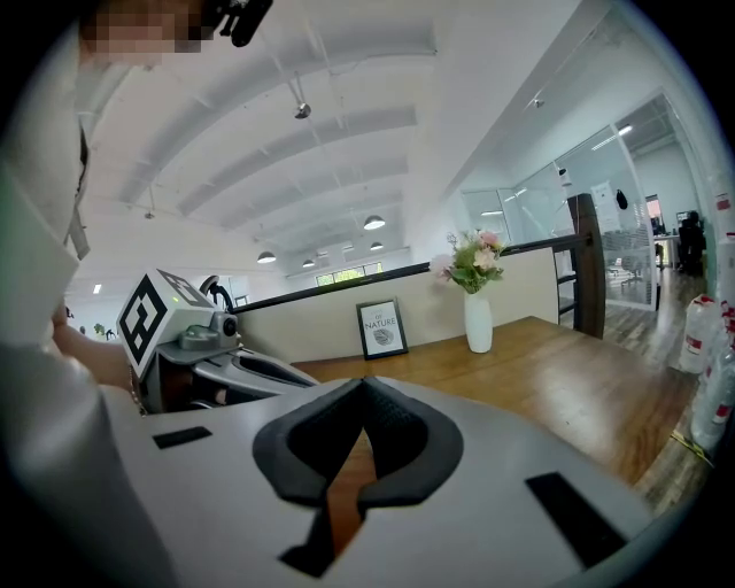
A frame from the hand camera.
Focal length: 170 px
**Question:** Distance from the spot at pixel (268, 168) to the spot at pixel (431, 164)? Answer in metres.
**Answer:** Roughly 3.03m in a straight line.

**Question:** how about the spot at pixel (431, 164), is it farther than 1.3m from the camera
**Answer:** yes

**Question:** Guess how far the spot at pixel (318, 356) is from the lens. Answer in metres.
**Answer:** Looks like 0.66m.

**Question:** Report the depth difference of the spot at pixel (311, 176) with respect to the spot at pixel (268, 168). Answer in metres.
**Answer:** Looks like 0.59m.

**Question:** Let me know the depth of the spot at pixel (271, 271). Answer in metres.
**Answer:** Approximately 5.39m.

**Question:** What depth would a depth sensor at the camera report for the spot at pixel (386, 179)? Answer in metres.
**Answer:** 3.78m.

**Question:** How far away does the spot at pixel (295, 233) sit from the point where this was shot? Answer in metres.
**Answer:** It's about 5.11m away.

